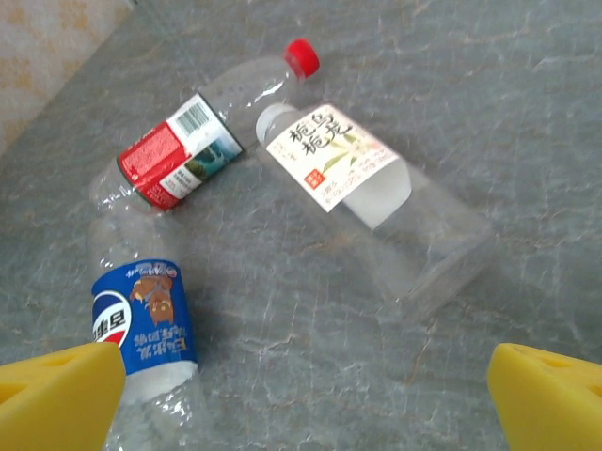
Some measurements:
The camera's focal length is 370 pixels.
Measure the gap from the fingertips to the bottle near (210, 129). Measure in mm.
Estimated at 244 mm.
